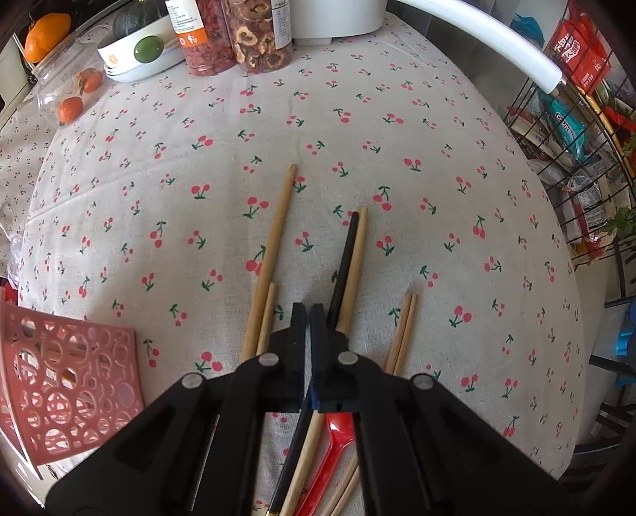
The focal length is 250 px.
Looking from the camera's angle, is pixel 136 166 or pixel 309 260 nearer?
pixel 309 260

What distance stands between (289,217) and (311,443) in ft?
0.430

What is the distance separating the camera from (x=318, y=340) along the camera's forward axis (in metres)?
0.089

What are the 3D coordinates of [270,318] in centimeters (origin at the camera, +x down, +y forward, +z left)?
(3.6, 12.3, 1.9)

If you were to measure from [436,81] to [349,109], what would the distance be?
0.128 metres

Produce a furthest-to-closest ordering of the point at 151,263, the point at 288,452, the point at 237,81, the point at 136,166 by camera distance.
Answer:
the point at 237,81
the point at 136,166
the point at 151,263
the point at 288,452

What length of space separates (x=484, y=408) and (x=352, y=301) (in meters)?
0.121

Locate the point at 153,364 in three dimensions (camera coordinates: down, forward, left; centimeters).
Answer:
(7.0, 11.6, 9.4)

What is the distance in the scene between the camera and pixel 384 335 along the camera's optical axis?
12.2 centimetres

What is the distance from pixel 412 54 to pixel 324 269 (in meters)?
0.283

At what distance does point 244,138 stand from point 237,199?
51mm

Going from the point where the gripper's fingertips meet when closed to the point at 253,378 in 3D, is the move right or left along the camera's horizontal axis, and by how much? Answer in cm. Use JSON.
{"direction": "left", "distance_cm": 1.7}

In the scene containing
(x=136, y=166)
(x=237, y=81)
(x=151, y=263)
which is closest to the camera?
(x=151, y=263)

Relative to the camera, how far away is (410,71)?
192 mm

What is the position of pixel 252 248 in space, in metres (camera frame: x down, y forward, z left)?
(-0.001, 0.138, 0.031)

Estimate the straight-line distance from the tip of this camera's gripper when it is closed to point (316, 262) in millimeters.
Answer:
29

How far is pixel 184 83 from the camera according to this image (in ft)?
0.616

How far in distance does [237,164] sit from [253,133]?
30mm

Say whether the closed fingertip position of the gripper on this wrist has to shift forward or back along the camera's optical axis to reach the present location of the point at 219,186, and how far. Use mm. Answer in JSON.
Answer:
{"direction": "forward", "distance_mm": 19}

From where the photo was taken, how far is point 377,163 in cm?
15.5

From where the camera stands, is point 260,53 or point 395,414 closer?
point 395,414

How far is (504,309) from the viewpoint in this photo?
0.400ft

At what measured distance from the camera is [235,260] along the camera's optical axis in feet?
0.445

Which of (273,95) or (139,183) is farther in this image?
(273,95)

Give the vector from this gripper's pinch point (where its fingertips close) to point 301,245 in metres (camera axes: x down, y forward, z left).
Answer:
(-0.037, 0.008, 0.003)

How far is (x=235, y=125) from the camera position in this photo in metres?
0.166

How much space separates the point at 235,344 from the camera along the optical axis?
0.397 ft
